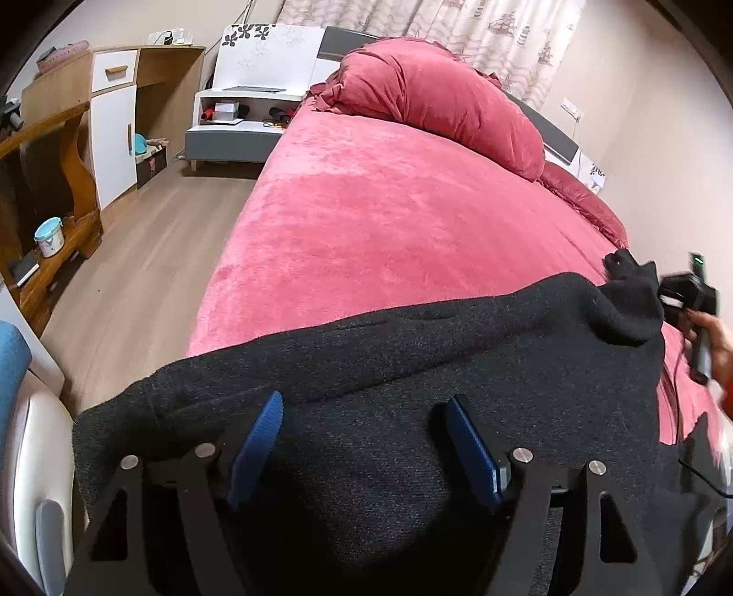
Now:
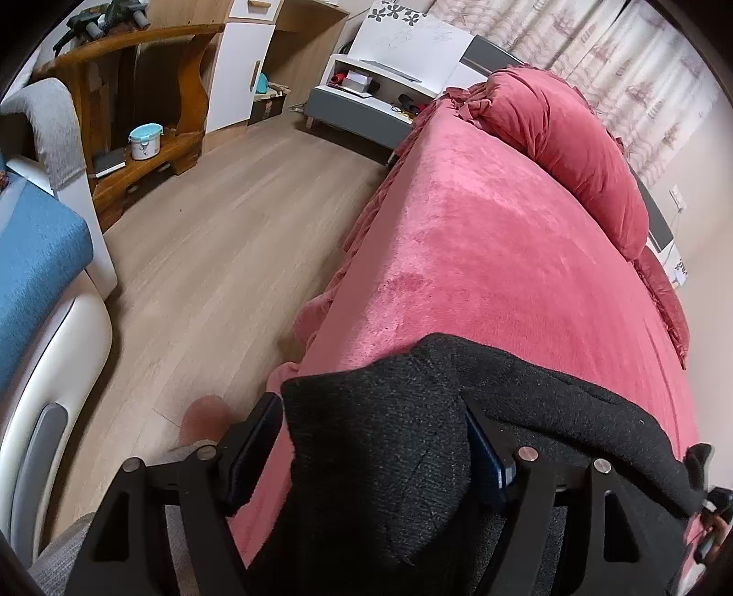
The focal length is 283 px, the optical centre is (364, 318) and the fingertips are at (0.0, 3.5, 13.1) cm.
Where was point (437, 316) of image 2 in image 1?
[243, 291]
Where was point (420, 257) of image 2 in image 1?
[236, 249]
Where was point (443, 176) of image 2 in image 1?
[273, 171]
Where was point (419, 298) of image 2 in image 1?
[228, 283]
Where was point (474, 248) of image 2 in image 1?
[289, 221]
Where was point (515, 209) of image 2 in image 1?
[352, 171]
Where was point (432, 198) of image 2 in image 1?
[258, 195]
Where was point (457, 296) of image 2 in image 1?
[264, 267]
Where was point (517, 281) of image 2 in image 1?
[338, 231]
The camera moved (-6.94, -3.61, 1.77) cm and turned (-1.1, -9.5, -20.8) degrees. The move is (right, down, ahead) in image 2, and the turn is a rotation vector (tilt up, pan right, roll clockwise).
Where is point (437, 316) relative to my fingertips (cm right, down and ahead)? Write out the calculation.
In image 1: (243, 291)
Lens distortion: too large to triangulate
Estimated depth ≈ 13.9 cm
Right of the camera = (x - centre x) · depth / focal length = (437 - 364) · 13.9 / 283 = 3.6 cm
Down from the camera = (y - centre y) · depth / focal length = (316 - 318) · 13.9 / 283 = -0.1 cm
Offset = (right, down, depth) - fingertips = (3.6, -0.1, 13.9) - (0.0, 3.5, 13.1) = (3.6, -3.6, 0.8) cm
Would the fingertips close on that exact spot? no
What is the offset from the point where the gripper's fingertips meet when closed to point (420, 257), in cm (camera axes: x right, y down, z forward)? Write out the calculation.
In image 1: (236, 249)
Lens distortion: too large to triangulate
Estimated depth ≈ 16.6 cm
Right of the camera ≈ 3.4 cm
Down from the camera ≈ -3.7 cm
Offset = (right, down, depth) - fingertips = (3.4, -3.7, 16.6) - (0.0, 3.5, 13.1) = (3.4, -7.2, 3.5) cm
Would the fingertips close on that exact spot? no
